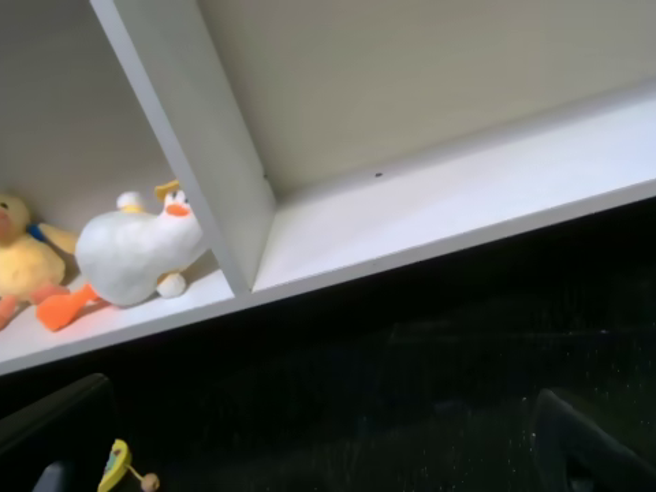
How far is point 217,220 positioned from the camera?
0.947 feet

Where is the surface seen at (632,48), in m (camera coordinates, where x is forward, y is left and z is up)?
(0.401, -0.277, 0.180)

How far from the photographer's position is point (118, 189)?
0.45 m

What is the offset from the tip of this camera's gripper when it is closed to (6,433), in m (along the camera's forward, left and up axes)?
(-0.031, 0.050, 0.002)

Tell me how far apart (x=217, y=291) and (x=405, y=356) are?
0.463 feet

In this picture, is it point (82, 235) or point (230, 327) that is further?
point (230, 327)

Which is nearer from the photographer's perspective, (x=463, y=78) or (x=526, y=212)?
(x=526, y=212)

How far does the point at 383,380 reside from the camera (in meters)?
0.30

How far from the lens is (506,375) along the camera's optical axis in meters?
0.28

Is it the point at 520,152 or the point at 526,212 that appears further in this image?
the point at 520,152

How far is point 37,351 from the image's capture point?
0.34 metres

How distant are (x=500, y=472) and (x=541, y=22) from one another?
366mm

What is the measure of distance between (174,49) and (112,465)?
0.29 m

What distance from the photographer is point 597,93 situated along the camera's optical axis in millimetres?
416

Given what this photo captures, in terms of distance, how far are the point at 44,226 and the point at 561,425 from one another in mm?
484

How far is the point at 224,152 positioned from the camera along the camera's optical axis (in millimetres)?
335

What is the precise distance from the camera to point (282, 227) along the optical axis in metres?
0.39

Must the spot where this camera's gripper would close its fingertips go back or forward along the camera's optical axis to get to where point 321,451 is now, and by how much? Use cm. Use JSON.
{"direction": "forward", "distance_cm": 17.6}

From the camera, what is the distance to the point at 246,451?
0.29m

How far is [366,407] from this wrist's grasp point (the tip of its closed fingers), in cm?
20.9

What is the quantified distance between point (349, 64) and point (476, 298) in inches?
9.08

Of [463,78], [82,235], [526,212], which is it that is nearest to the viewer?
[526,212]

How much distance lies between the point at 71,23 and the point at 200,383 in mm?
320

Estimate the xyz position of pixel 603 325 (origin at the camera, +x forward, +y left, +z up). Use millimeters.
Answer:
(282, -177, -51)

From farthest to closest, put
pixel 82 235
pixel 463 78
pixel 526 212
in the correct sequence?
1. pixel 463 78
2. pixel 82 235
3. pixel 526 212

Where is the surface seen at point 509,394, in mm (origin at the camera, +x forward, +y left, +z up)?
(264, -109, -89)

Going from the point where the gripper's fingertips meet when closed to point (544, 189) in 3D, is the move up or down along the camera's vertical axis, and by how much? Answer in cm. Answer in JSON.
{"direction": "up", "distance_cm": 6.8}
